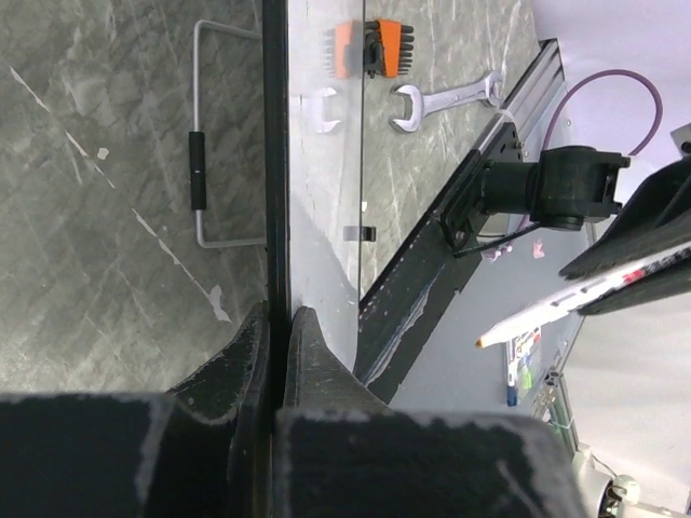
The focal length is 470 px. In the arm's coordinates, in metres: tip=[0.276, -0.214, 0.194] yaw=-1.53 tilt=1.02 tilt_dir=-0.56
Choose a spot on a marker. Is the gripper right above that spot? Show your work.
Marker: pixel (579, 294)
Going straight down, the gripper lands at: (95, 264)
Error right in the picture ≈ 0.112 m
Error up in the picture ≈ 0.001 m
Picture right, in the arm's axes = (cos(yaw), sin(yaw)) = (cos(-1.53), sin(-1.53)) = (0.041, -0.999)
Picture up, in the arm's axes = (-sin(yaw), cos(yaw)) = (0.999, 0.041)
Move = error right · picture right + error up · picture up = 0.112 · (0.041, -0.999) + 0.001 · (0.999, 0.041) = (0.006, -0.112) m
New position = tip + move = (0.276, -0.214) + (0.006, -0.112) = (0.282, -0.326) m
Length of the move = √(0.006² + (-0.112)²) = 0.112 m
Lined up (within 0.02 m)? 0.112 ≥ 0.02, so no
